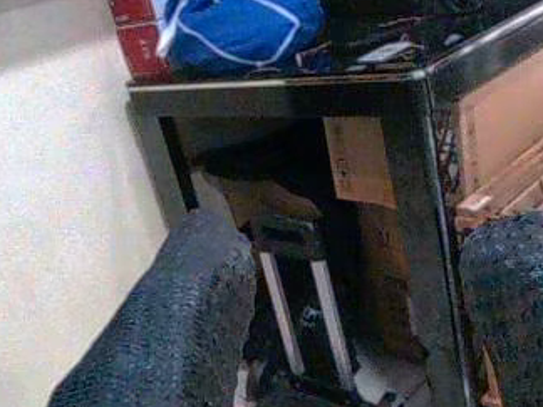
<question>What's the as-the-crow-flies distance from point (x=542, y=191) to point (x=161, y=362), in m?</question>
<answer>Somewhere around 0.963m.</answer>
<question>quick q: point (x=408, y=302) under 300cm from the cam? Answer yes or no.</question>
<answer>yes</answer>
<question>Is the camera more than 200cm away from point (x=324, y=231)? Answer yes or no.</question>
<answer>no</answer>
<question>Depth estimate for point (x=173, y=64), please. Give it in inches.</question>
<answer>Somewhere near 50.0in.</answer>
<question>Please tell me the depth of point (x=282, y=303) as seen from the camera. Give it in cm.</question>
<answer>119.2cm from the camera.</answer>
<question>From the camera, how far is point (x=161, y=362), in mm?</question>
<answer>About 68mm.</answer>
